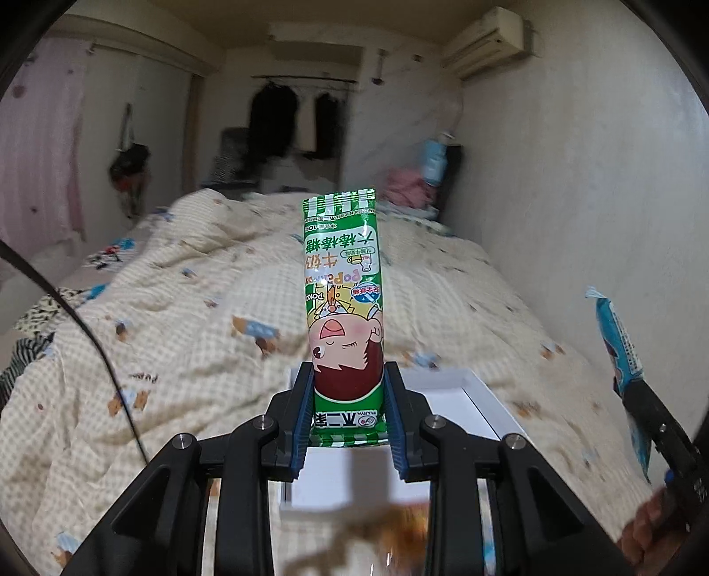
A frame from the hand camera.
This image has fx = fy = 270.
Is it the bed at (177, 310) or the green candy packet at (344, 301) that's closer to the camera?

green candy packet

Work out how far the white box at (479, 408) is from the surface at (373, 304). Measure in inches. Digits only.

12.3

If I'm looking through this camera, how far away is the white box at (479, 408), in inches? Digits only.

13.0

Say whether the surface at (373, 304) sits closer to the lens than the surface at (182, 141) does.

Yes.

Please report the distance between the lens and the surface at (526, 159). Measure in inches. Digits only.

31.8

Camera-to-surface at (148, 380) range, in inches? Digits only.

10.2

